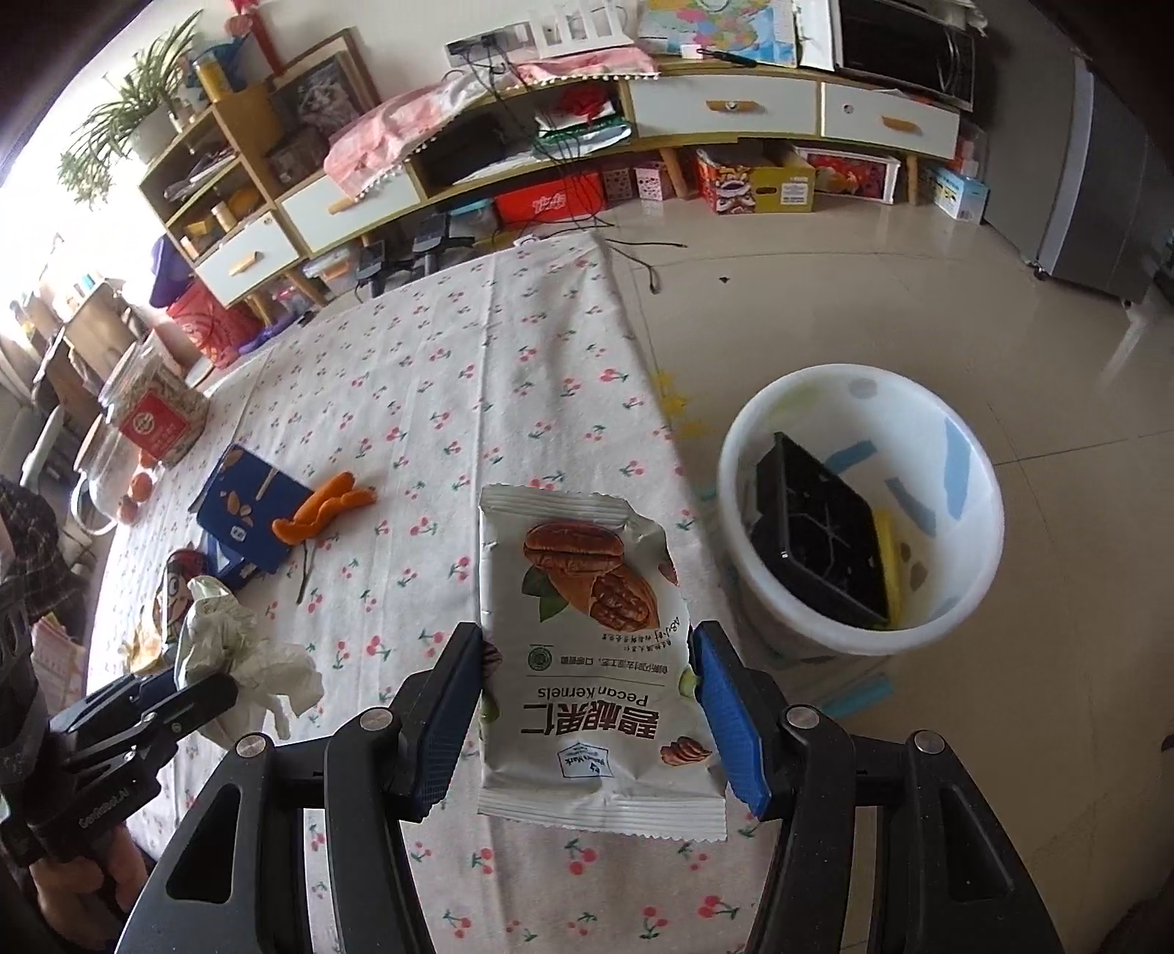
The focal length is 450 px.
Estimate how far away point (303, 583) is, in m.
0.259
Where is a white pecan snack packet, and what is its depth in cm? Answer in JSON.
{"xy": [593, 720], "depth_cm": 10.3}
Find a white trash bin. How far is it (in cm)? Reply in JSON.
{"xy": [882, 432], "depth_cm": 28.5}
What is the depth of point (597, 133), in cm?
75.7
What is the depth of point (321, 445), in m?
0.316
